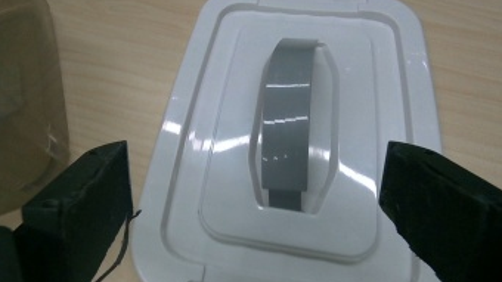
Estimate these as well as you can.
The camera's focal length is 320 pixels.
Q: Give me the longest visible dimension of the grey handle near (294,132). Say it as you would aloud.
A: ten centimetres
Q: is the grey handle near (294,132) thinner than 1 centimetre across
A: no
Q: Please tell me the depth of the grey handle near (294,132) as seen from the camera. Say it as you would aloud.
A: seventeen centimetres
